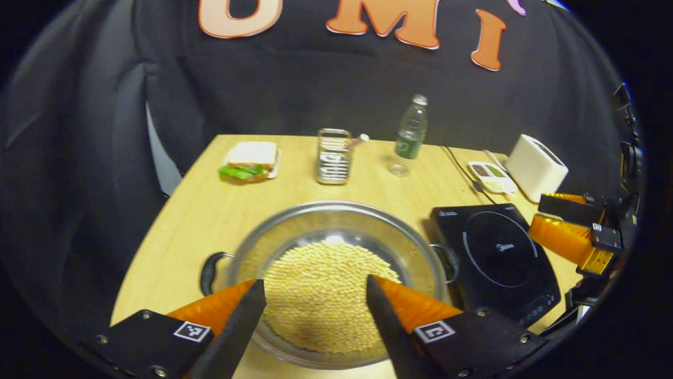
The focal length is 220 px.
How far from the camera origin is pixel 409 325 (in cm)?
7.8

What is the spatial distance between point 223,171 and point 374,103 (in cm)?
49.6

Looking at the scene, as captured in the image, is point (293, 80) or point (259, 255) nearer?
point (259, 255)

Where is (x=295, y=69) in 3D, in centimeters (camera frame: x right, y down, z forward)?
(-10.4, -37.6, 51.6)

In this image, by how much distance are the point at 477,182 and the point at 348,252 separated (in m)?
0.409

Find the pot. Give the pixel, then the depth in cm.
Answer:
[332,284], 26.9 cm

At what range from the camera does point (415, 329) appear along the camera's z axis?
71mm

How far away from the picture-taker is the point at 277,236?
30.3 centimetres

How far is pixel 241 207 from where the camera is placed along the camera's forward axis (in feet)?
1.266

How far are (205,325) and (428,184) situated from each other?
1.707 feet

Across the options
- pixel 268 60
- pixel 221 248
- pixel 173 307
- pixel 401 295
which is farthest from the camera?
pixel 268 60

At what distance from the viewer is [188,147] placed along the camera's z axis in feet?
2.044

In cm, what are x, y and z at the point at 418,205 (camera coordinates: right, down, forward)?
(17.3, 3.8, 43.7)

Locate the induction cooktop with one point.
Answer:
(501, 260)

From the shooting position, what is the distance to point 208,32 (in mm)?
377

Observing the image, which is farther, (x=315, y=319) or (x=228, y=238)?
(x=228, y=238)

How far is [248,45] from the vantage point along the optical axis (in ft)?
1.423

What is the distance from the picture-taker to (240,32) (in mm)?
399

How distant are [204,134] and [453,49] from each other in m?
0.886
